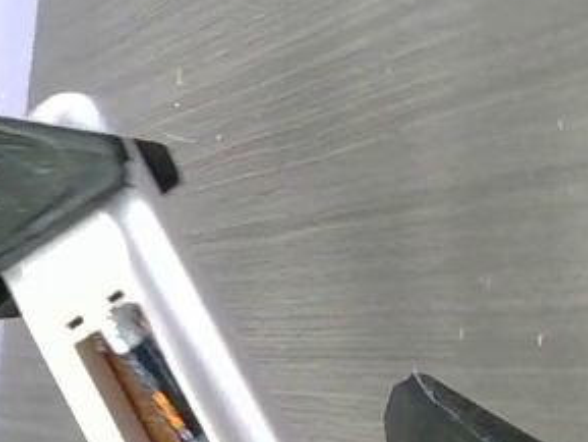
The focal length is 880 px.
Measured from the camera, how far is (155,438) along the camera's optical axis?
21.4 centimetres

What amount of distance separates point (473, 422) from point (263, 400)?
0.102 meters

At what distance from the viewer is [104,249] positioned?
0.710 ft

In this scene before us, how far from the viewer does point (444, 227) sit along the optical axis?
0.370 m

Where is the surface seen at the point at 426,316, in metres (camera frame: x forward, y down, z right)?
(0.368, 0.040, 0.053)

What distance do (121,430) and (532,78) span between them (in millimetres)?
218

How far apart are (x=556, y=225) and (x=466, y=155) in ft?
0.173

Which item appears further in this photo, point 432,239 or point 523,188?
point 432,239

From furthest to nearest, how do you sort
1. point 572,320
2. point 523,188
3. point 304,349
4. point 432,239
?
point 304,349 > point 432,239 > point 523,188 > point 572,320

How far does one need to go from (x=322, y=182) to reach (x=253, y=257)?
61 mm

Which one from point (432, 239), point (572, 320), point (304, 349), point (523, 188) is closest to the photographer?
point (572, 320)

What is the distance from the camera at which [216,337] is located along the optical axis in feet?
0.695

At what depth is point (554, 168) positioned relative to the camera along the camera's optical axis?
1.106ft

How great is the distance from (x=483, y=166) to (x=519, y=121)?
0.022m

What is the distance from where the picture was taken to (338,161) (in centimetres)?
42.6

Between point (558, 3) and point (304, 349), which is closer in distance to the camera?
point (558, 3)

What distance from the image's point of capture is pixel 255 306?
455 millimetres

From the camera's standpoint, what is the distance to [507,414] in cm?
33.1

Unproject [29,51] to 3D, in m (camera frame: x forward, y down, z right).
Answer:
(0.763, -0.148, -0.233)

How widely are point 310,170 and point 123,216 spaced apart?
22.9cm

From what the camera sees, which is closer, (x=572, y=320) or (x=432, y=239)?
(x=572, y=320)

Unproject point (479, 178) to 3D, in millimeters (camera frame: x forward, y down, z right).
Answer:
(362, -16, 71)

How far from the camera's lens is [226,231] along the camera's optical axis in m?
0.486
